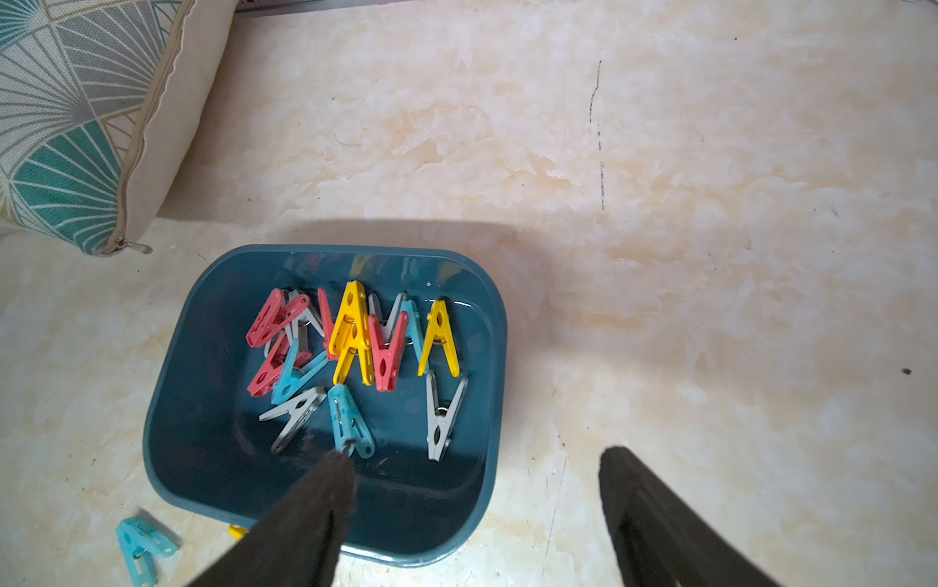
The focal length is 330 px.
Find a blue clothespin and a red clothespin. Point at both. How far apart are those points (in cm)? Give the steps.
Blue clothespin: at (350, 431), depth ≈ 23.9 cm
Red clothespin: at (389, 355), depth ≈ 24.1 cm
Offset in the image plane ≈ 5.8 cm
Depth offset = 24.1 - 23.9 = 0.2 cm
Distance = √(offset in the image plane² + depth offset²) = √(5.8² + 0.2²) = 5.8 cm
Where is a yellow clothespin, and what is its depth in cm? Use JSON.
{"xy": [350, 341], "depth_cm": 26.0}
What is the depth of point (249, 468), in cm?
25.3
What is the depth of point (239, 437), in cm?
27.1
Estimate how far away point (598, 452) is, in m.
0.22
